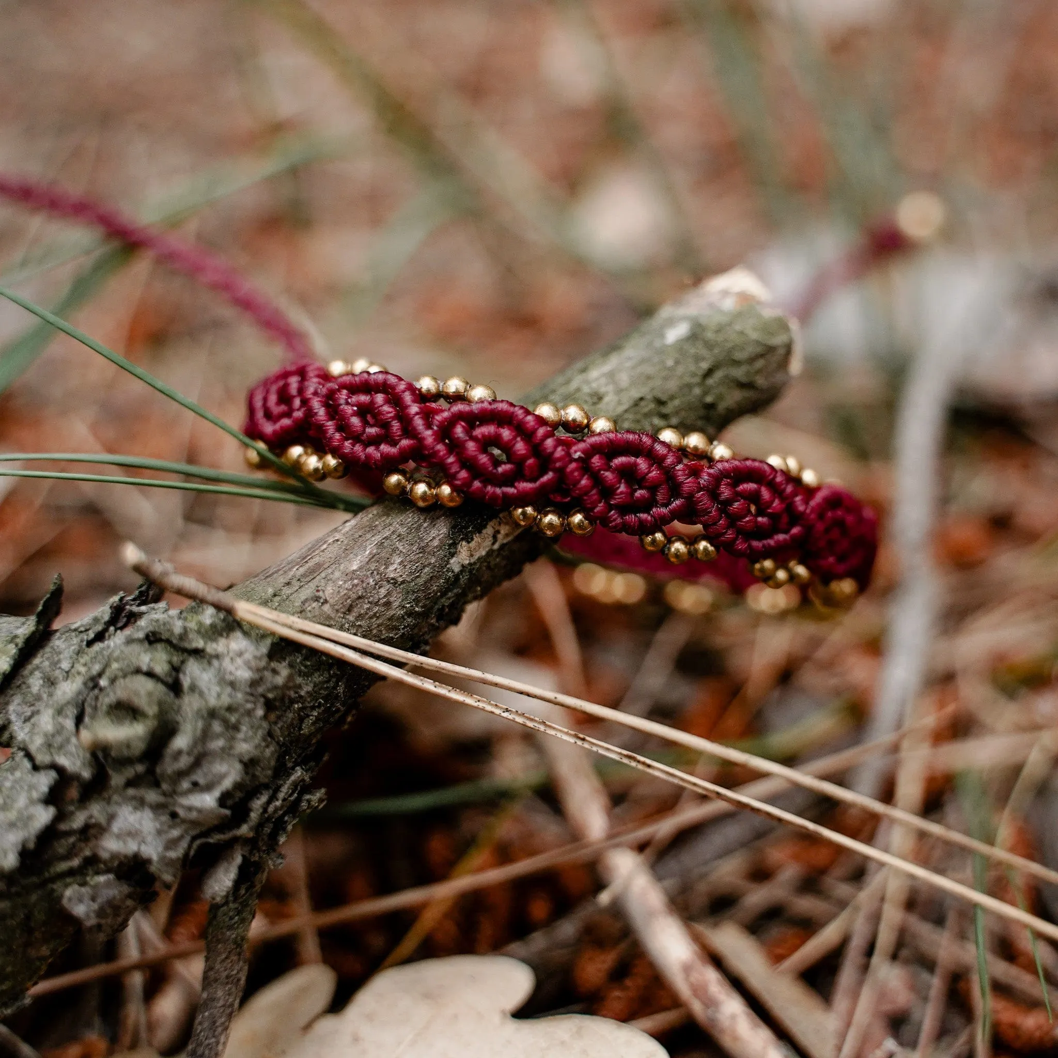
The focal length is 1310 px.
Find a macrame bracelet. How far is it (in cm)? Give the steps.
Location: (566, 470)
Endpoints: (249, 398), (875, 546)
Apparent span = √((875 - 249)² + (546 - 398)²) = 643 px
Actual span ≈ 6.2 cm
Depth = focal length · actual span / apparent span = 1310 · 6.2 / 643 = 12.6 cm
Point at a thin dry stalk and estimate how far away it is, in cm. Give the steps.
Location: (455, 885)
Endpoints: (30, 993), (899, 732)
Apparent span = √((899 - 30)² + (993 - 732)²) = 907 px
Actual span ≈ 9.1 cm
Depth = focal length · actual span / apparent span = 1310 · 9.1 / 907 = 13.1 cm
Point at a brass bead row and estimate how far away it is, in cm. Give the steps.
Location: (807, 580)
Endpoints: (752, 565), (856, 597)
Apparent span = √((856 - 752)² + (597 - 565)²) = 109 px
Actual span ≈ 1.1 cm
Depth = focal length · actual span / apparent span = 1310 · 1.1 / 109 = 13.2 cm
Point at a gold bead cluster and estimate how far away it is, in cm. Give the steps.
Location: (305, 463)
Endpoints: (245, 454), (348, 469)
Apparent span = √((348 - 245)² + (469 - 454)²) = 104 px
Actual span ≈ 1.0 cm
Depth = focal length · actual span / apparent span = 1310 · 1.0 / 104 = 12.6 cm
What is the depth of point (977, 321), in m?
0.182
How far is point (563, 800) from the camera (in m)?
0.141
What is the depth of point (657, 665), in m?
0.161
